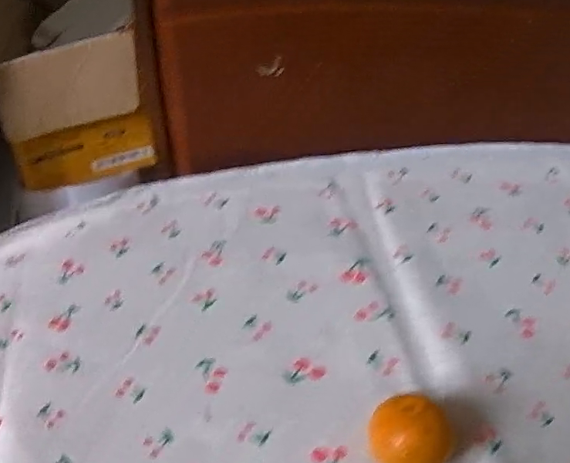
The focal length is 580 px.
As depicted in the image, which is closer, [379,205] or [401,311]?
[401,311]

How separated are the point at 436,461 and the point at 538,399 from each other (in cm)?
6.7

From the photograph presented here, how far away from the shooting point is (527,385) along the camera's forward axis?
23.7cm

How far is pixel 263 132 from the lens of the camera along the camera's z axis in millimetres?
355

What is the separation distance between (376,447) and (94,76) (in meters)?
0.367

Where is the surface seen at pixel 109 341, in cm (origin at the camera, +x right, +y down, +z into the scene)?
(-8.6, 5.0, 26.8)

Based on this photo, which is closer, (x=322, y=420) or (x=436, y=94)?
(x=322, y=420)

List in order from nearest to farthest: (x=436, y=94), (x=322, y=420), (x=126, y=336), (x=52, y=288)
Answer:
(x=322, y=420) → (x=126, y=336) → (x=52, y=288) → (x=436, y=94)

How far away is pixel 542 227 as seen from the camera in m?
0.322

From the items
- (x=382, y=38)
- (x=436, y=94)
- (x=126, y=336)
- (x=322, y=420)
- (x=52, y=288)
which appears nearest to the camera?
(x=322, y=420)

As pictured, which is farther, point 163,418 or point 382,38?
point 382,38

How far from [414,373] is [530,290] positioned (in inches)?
3.43

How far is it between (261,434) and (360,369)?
0.178 ft

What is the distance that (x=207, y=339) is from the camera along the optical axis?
268mm

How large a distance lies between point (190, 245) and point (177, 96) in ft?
0.294

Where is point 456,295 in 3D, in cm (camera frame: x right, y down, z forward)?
(8.6, 3.1, 28.1)

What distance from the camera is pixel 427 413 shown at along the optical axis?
201mm

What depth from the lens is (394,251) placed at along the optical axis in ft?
1.006

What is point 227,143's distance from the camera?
35.7 cm

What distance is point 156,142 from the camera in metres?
0.356

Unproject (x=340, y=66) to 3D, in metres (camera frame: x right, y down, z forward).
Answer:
(0.030, -0.099, 0.333)

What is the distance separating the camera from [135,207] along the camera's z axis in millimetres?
341

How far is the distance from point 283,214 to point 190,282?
70mm
